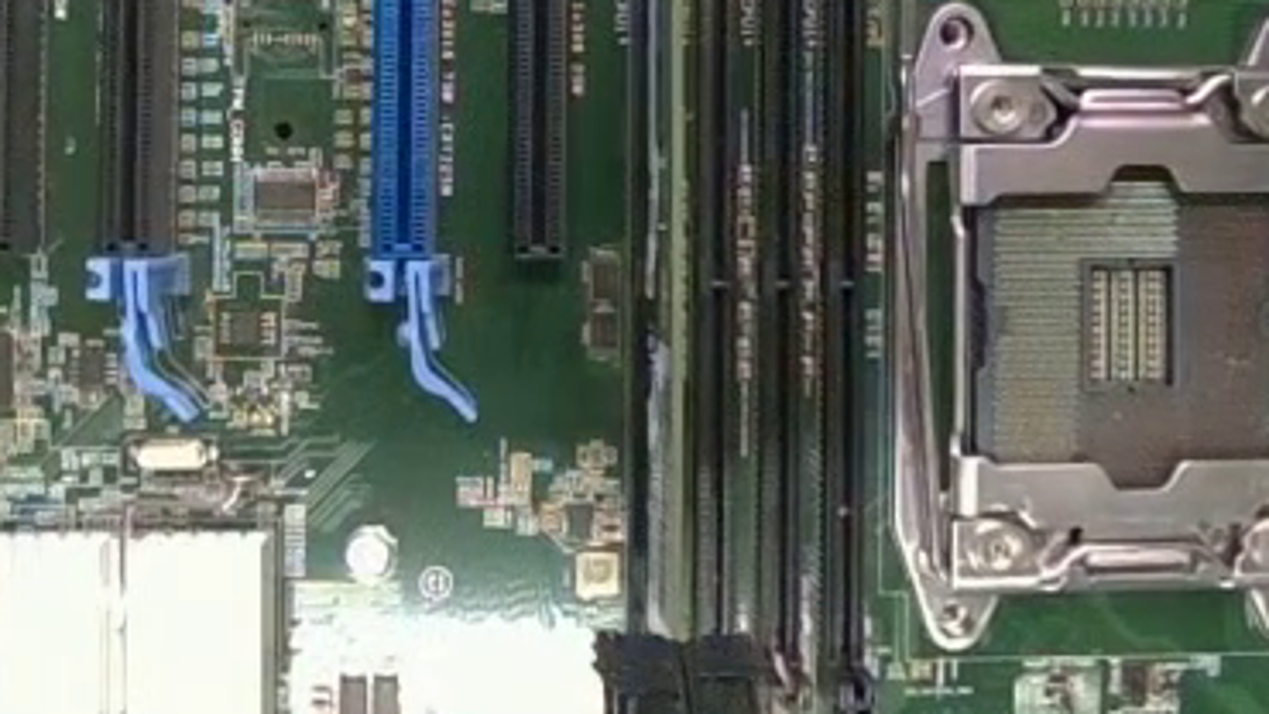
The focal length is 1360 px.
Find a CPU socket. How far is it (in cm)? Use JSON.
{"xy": [1140, 403], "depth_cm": 21.7}
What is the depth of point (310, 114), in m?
0.213
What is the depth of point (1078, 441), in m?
0.216
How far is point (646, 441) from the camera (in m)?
0.214
